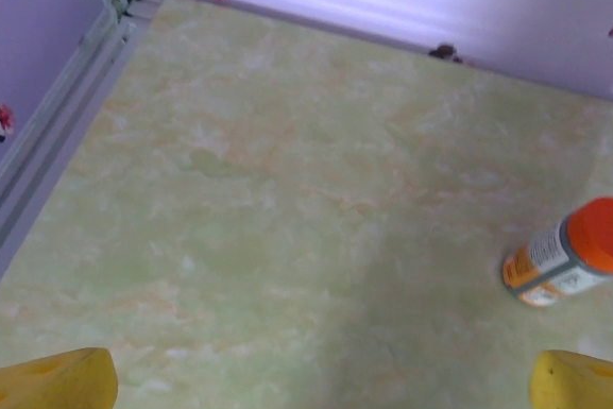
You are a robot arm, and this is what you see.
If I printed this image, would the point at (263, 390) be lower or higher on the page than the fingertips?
lower
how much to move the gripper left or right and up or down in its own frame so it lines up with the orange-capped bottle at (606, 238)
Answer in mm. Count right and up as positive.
(+189, -76)
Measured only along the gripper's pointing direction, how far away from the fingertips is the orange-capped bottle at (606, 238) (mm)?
168
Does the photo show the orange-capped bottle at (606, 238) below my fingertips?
no
